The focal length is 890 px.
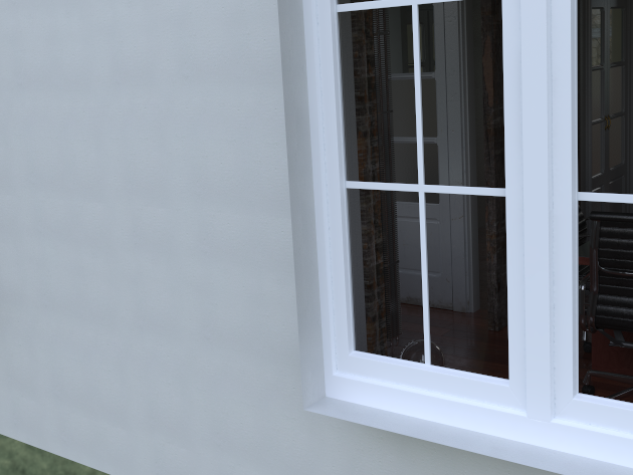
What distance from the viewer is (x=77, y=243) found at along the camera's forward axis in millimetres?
3842

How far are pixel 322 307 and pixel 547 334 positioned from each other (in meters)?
0.76

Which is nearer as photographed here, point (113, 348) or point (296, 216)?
point (296, 216)

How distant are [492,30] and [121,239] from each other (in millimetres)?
2760

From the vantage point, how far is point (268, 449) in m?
3.41

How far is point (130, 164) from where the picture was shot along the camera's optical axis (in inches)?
140

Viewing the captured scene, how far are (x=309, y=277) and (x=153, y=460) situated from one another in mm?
1439

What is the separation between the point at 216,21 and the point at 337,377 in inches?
51.6

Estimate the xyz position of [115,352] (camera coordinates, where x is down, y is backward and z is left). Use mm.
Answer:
(504, -3842, 877)

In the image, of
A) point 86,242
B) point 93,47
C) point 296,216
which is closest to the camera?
point 296,216

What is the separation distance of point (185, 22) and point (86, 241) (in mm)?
1121

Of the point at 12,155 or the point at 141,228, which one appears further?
the point at 12,155

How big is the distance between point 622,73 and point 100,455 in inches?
214

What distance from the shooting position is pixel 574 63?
2330 millimetres

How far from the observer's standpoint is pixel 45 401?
4.23 meters

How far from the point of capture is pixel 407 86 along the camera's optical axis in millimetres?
6021

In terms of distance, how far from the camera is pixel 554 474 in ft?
8.97

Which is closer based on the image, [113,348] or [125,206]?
[125,206]

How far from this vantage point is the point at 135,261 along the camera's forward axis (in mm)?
3645

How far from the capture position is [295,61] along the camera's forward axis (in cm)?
273

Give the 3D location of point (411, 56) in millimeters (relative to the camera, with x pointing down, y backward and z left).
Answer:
(-1207, -5955, -631)

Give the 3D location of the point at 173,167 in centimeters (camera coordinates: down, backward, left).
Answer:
(-27, -340, 55)

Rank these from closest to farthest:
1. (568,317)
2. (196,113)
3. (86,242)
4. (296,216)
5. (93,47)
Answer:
(568,317)
(296,216)
(196,113)
(93,47)
(86,242)
